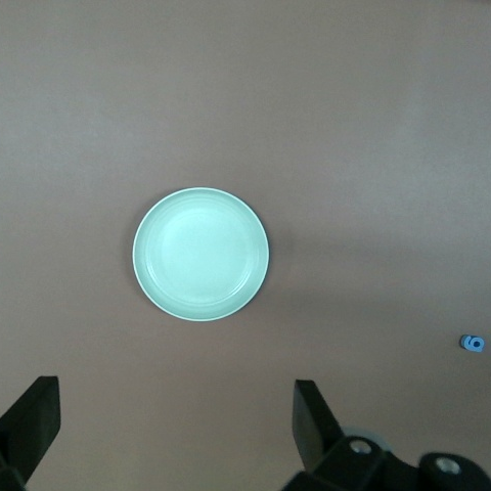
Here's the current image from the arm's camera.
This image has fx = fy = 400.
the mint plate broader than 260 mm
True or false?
false
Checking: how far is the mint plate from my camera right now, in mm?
605 mm
